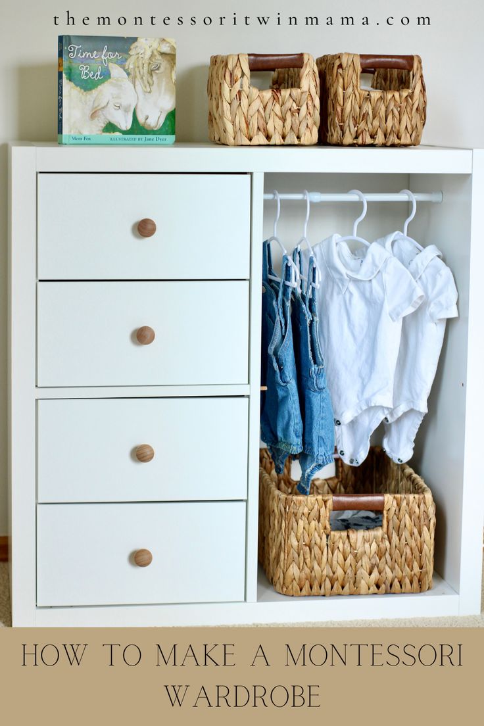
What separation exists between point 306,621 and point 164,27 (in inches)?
59.8

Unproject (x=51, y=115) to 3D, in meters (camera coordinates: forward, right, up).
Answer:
(2.25, -0.49, 0.63)

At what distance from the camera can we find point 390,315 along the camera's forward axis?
6.86 feet

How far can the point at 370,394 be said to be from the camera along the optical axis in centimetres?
212

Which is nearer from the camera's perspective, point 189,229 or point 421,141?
point 189,229

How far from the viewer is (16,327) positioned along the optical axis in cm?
189

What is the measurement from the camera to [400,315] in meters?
2.08

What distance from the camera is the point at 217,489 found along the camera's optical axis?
2000 millimetres

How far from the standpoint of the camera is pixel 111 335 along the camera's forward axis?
1919 millimetres

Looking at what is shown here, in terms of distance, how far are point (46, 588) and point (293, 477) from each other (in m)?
0.81

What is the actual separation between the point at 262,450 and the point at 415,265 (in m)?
0.65

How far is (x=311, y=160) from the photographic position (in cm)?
194

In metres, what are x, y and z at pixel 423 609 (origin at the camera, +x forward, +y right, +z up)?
(2.11, 0.43, -0.59)

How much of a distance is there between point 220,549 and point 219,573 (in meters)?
0.06

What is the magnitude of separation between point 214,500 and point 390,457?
53 centimetres

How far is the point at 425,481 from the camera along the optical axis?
7.56 feet

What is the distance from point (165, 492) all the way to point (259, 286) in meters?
0.51

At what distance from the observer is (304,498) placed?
2.06 meters

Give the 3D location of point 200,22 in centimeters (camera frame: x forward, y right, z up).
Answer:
(226, -11, 87)
